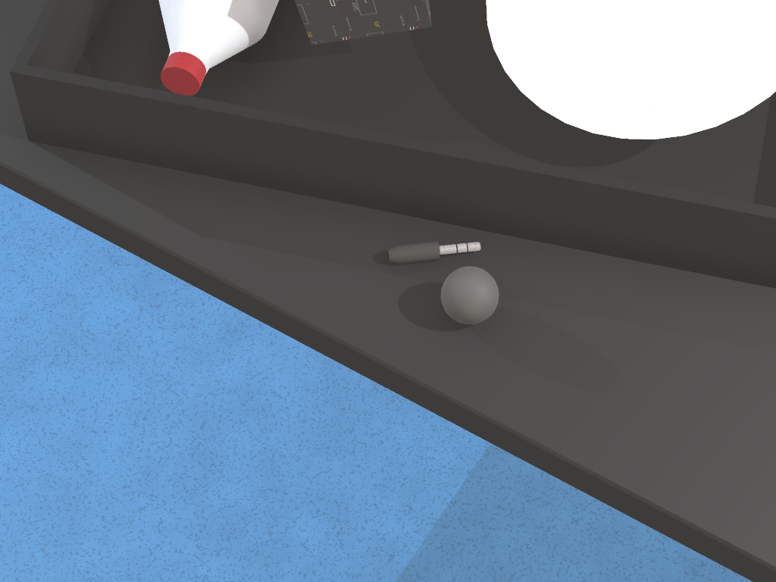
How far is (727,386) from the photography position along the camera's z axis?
113.1 centimetres

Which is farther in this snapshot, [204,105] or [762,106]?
[762,106]

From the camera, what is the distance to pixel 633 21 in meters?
1.24

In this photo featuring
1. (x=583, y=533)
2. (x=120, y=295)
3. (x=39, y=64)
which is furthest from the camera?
(x=120, y=295)

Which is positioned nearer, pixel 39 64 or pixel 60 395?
pixel 39 64

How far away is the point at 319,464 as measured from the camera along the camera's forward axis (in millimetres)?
1835

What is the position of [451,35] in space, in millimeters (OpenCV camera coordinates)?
(50, -200, 1320)

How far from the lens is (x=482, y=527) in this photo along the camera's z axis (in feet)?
5.87

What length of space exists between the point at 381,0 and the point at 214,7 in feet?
0.42

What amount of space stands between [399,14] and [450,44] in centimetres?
9.6

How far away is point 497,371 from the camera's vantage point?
1.14m

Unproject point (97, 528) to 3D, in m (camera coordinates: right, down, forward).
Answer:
(-0.310, 0.253, 1.791)

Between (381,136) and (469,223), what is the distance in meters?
0.10

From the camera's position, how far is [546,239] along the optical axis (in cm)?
119.9

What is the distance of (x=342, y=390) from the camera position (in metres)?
1.89

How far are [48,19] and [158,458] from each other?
28.29 inches

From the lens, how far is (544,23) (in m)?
1.25
